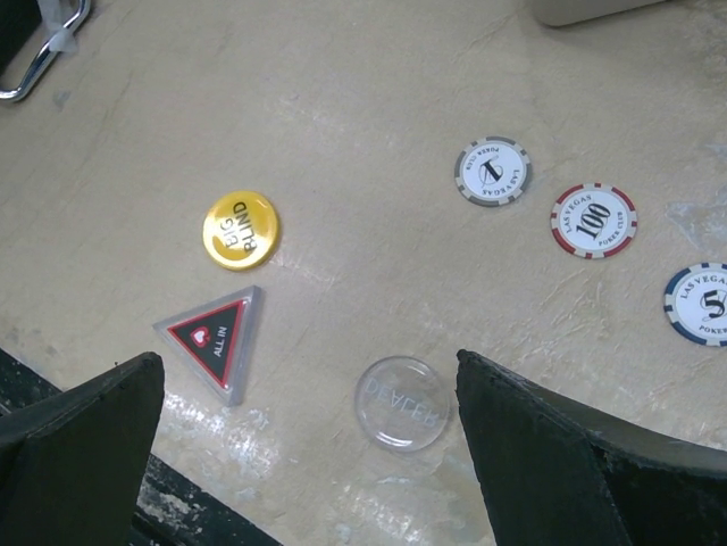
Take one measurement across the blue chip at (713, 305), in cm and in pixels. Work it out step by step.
Actual size: about 4.0 cm
Edge pixels: (713, 263), (713, 346)
Size in pixels = 346 - 263 = 83 px
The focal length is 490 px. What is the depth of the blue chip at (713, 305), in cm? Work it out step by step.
Depth = focal length * actual size / size in pixels = 490 * 4.0 / 83 = 23.6 cm
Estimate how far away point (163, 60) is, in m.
0.348
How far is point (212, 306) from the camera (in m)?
0.300
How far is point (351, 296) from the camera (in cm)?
28.2
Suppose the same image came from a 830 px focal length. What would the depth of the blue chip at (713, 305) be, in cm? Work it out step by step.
Depth = focal length * actual size / size in pixels = 830 * 4.0 / 83 = 40.0 cm
